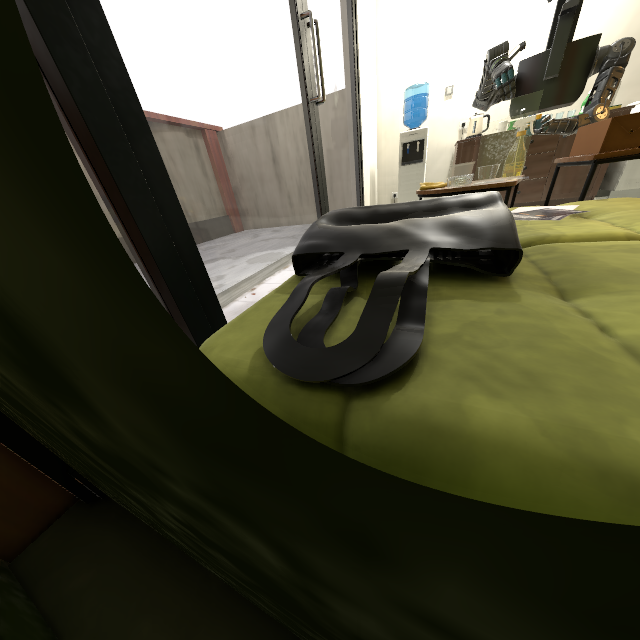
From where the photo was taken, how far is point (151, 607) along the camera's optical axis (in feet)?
1.161

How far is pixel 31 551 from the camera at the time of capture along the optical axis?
0.438 m

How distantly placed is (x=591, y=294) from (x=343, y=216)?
18.09 inches

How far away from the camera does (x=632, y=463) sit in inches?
4.96

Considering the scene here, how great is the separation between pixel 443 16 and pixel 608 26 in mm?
1516

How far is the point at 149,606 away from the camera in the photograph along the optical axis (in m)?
0.355

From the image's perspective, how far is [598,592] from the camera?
0.014 m

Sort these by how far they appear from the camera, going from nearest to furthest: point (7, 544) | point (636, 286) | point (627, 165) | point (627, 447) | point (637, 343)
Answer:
point (627, 447) → point (637, 343) → point (636, 286) → point (7, 544) → point (627, 165)

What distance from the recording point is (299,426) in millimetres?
203

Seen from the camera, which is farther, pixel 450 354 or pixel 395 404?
pixel 450 354

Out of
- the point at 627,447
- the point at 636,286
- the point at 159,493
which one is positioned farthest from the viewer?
the point at 636,286

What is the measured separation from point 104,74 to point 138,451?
79.9 centimetres

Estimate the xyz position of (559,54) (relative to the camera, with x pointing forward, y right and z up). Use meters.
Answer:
(1.227, 1.299, 1.441)

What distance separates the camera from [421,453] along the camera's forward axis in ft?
0.530

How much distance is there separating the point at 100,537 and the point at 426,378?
0.688m

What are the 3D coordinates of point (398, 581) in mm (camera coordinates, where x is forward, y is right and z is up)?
(27, 9, -31)

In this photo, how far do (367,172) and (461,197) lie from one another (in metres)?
2.816

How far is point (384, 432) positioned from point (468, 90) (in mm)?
4110

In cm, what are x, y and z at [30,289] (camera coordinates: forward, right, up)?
(2.5, -3.3, 0.3)

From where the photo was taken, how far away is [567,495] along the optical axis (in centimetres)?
13.0

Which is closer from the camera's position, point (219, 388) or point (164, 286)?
point (219, 388)

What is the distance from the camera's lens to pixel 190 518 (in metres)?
0.081

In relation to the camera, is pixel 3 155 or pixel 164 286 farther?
pixel 164 286
